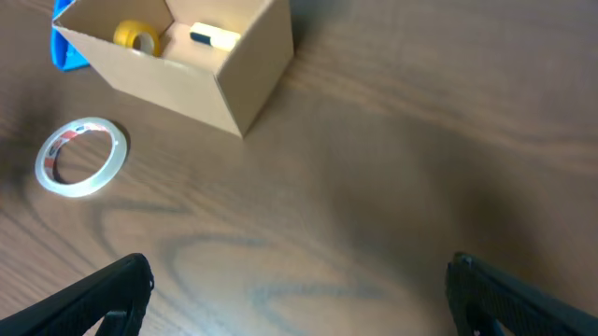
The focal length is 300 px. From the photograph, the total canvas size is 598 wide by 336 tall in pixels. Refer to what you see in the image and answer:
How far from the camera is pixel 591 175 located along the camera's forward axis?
0.948 feet

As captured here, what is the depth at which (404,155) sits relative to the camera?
1.024 feet

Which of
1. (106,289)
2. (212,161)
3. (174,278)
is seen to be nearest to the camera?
(106,289)

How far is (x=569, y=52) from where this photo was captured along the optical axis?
1.159 ft

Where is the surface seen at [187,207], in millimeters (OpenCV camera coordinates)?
(-109, 41, 305)

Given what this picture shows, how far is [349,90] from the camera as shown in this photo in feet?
1.157

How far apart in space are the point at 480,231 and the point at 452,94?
0.510ft

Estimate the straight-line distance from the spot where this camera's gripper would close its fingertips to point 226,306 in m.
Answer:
0.199

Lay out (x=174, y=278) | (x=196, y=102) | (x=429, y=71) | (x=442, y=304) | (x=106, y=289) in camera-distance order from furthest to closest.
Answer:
(x=429, y=71)
(x=196, y=102)
(x=174, y=278)
(x=442, y=304)
(x=106, y=289)

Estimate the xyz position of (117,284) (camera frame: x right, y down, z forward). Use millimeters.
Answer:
(-47, 31, 79)

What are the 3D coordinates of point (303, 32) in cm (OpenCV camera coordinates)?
(0.9, -17.7, 39.8)

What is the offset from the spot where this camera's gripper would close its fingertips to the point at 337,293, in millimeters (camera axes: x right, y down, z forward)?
(36, 75, 166)

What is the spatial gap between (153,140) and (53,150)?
0.377 ft

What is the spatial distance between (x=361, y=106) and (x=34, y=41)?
467 millimetres

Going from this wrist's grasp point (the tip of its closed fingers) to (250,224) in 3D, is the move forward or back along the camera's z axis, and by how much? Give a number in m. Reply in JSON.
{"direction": "forward", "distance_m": 0.198}

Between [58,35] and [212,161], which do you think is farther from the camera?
[58,35]

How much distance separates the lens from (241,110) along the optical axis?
1.014 feet

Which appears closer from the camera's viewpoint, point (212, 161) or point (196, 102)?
point (196, 102)

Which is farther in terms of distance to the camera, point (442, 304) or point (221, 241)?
point (221, 241)

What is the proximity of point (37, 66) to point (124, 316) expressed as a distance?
0.475m

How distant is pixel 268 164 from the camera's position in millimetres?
318

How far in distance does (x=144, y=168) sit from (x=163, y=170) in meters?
0.023

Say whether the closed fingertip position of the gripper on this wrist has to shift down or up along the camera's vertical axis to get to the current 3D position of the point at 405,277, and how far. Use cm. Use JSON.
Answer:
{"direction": "down", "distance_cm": 6.2}

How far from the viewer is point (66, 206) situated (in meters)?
0.314

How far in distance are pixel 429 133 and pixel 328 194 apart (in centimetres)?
12.8

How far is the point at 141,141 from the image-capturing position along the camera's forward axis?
0.342 metres

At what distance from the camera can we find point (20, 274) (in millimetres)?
288
